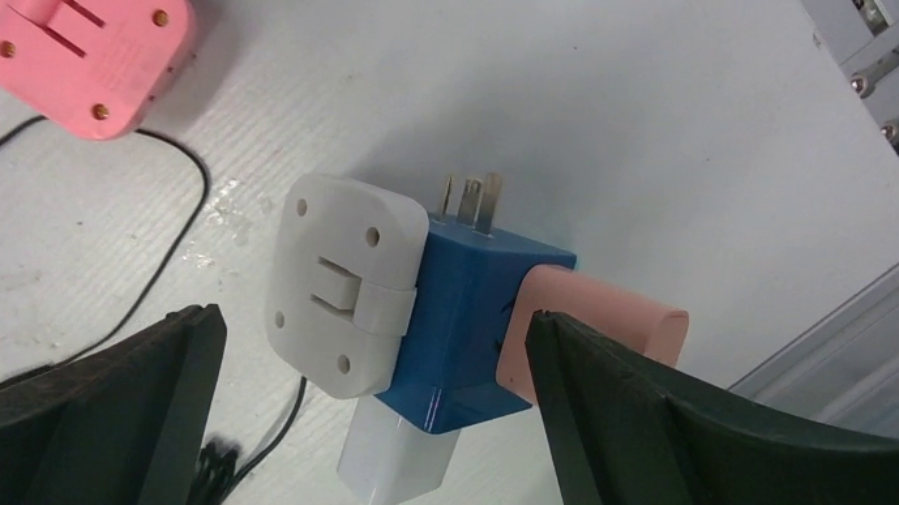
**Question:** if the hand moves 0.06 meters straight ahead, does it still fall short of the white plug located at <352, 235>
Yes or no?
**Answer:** No.

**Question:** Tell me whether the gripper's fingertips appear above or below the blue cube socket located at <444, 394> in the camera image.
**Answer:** Above.

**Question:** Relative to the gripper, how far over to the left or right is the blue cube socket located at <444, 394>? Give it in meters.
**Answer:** Right 0.020 meters.

